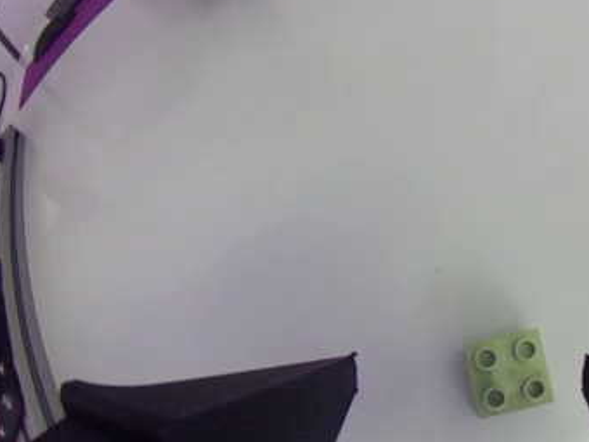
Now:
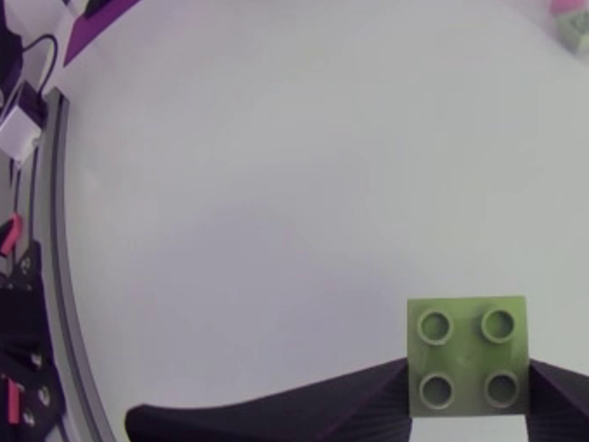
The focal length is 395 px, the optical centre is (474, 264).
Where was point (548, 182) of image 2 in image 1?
[461, 84]
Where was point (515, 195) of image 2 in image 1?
[426, 101]
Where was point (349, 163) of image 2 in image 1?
[260, 110]
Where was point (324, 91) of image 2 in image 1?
[239, 57]
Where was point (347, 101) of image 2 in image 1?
[259, 59]
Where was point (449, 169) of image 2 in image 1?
[357, 91]
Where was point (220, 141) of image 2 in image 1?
[149, 125]
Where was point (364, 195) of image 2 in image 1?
[275, 134]
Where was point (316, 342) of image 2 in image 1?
[233, 286]
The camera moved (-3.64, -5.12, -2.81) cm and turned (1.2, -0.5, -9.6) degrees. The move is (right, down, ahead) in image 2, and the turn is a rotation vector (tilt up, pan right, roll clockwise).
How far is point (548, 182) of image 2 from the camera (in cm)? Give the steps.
Match in image 1: (461, 84)
Lens distortion: too large to triangulate
Depth by eye ≈ 25.4 cm
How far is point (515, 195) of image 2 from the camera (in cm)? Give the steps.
Match in image 1: (426, 101)
Lens distortion: too large to triangulate
Depth by eye ≈ 24.9 cm
